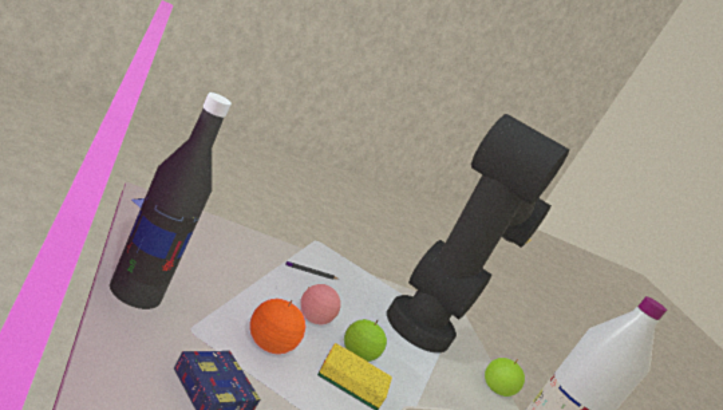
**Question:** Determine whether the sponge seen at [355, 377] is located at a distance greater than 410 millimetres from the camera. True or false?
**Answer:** True

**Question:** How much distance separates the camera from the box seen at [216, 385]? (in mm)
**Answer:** Relative to the camera, the box seen at [216, 385] sits at a depth of 783 millimetres.

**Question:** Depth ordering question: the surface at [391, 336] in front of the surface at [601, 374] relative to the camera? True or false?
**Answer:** False

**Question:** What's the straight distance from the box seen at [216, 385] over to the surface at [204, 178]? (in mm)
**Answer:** The estimated distance from the surface at [204, 178] to the box seen at [216, 385] is 254 millimetres.

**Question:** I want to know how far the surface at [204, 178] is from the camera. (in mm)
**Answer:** The camera's distance to the surface at [204, 178] comes out to 843 millimetres.

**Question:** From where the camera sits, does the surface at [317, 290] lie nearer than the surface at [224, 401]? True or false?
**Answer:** False

